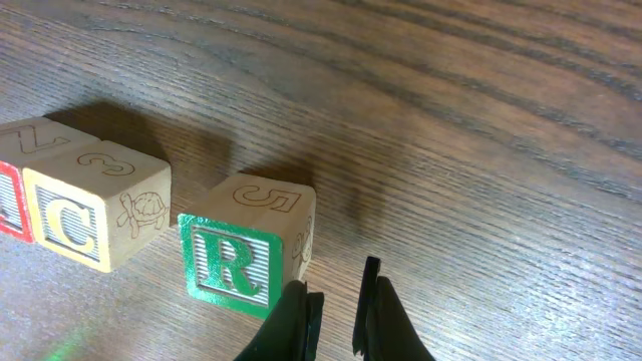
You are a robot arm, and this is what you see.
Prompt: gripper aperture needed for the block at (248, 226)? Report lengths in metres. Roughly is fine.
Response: 0.04 metres

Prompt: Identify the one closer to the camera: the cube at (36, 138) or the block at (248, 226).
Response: the block

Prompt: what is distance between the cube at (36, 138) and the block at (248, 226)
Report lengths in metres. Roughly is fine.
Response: 0.09 metres

